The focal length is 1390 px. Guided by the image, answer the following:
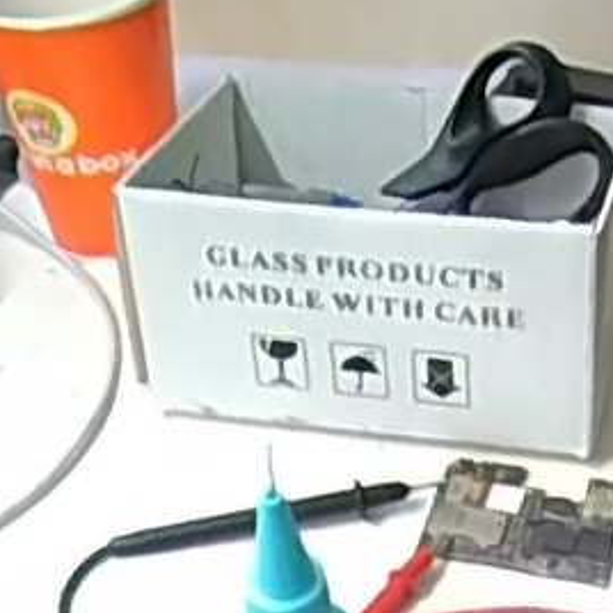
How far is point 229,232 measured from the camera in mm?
499

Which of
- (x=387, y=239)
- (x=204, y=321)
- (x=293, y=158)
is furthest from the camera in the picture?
(x=293, y=158)

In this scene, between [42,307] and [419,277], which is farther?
[42,307]

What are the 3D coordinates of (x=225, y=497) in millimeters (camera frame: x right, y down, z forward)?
(-32, 76, 559)

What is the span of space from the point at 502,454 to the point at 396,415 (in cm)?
4.2

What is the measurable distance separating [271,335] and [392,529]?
85mm

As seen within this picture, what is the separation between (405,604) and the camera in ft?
1.511

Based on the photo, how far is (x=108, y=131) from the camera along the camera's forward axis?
605 millimetres

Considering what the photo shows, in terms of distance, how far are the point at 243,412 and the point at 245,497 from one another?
3.7cm

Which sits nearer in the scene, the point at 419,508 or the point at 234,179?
the point at 419,508

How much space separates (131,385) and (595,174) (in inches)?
8.00

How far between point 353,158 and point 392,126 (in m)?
0.026

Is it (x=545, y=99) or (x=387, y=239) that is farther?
(x=545, y=99)

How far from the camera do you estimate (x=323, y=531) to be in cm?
49.4

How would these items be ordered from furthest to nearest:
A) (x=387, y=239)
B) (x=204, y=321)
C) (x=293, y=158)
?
1. (x=293, y=158)
2. (x=204, y=321)
3. (x=387, y=239)

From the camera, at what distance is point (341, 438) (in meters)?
0.533

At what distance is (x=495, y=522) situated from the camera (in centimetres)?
48.2

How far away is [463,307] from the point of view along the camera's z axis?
1.579ft

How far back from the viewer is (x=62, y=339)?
595mm

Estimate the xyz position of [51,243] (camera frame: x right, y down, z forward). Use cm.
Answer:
(-11.8, -2.9, 66.2)

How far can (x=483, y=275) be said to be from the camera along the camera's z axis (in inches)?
18.55

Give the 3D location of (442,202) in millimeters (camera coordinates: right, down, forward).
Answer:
(53, -41, 541)

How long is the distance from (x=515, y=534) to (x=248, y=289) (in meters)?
0.131
